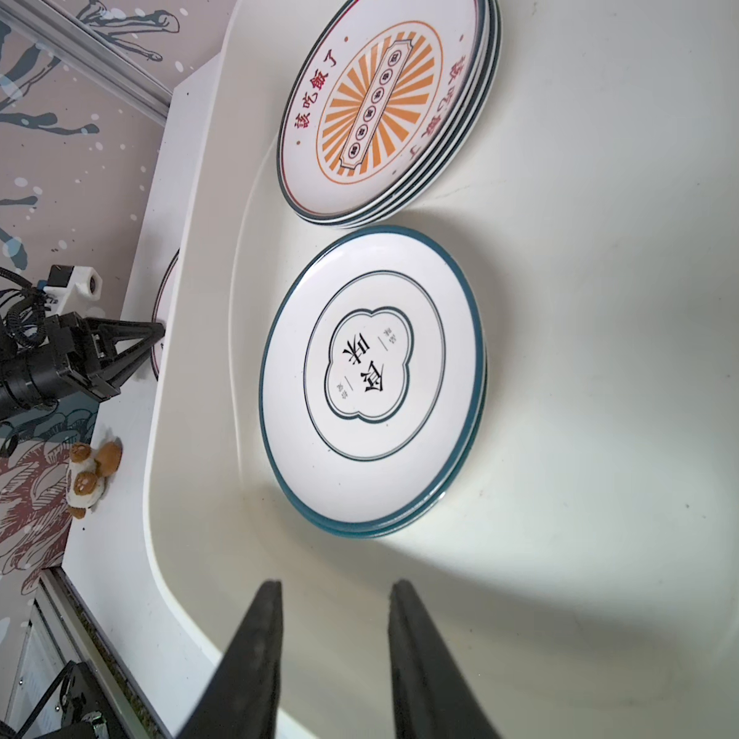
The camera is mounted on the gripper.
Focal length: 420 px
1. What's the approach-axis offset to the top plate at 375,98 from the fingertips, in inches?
~11.3 in
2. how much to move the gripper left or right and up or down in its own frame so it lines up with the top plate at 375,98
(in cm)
Right: 3.4 cm / up: 11.2 cm
